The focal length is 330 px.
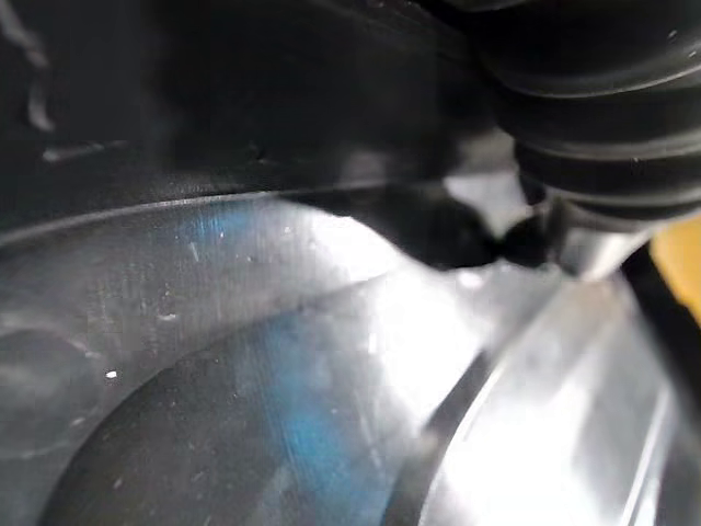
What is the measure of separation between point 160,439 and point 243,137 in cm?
7.8

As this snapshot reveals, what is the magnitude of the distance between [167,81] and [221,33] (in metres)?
0.02

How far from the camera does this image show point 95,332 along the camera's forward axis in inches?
3.08

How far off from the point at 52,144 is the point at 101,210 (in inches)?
0.63

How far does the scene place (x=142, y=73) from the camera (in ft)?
0.23

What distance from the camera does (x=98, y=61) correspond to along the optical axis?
64 millimetres

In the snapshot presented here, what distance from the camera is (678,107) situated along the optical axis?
7.3 centimetres

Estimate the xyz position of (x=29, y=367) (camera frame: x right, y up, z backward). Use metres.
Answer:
(-0.071, -0.020, -0.069)

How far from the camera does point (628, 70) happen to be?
69mm

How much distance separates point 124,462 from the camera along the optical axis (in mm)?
77

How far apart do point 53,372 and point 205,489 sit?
0.148 feet

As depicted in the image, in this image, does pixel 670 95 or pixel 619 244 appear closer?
pixel 670 95

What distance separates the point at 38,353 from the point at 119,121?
0.05 m

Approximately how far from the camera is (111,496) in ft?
0.24

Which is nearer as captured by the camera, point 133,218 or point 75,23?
point 75,23

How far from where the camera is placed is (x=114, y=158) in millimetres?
75

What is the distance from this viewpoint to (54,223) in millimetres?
72

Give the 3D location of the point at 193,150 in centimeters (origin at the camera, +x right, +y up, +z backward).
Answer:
(-4.2, 3.0, -8.1)

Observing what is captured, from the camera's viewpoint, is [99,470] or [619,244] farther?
[619,244]

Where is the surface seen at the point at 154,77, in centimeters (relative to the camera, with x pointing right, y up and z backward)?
(-4.4, 4.1, -7.0)

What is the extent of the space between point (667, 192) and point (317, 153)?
93 mm
